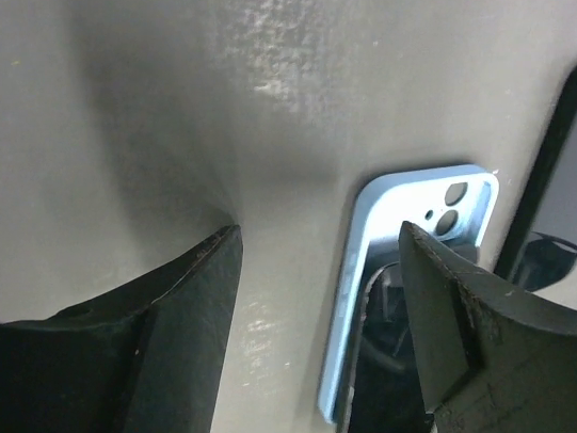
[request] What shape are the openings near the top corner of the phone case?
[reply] The openings are round.
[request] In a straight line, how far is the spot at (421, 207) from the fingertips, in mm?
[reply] around 63mm
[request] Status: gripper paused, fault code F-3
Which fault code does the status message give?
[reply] Fault code F-3
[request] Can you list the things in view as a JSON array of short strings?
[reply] ["black gripper fingers", "light blue phone case", "black object on the phone case", "dark-edged object at the right edge", "grey surface"]
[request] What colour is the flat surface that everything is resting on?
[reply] The surface is grey.
